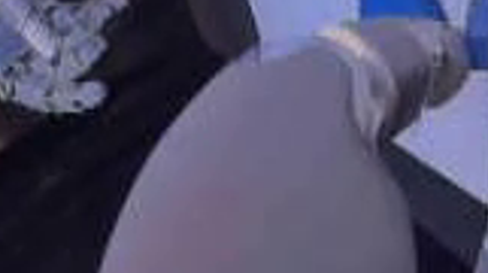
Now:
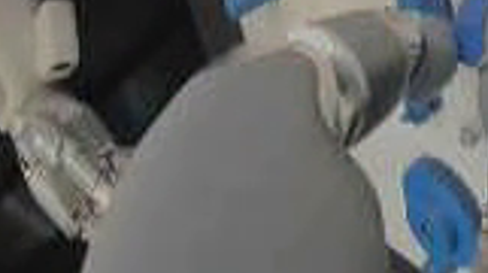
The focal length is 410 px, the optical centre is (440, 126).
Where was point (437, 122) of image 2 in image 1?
out of view
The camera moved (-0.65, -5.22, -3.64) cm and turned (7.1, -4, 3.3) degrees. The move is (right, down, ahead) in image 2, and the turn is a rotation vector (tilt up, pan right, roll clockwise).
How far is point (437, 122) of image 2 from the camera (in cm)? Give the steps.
Same point in image 1: out of view, so can't triangulate
Estimated depth ≈ 21.8 cm
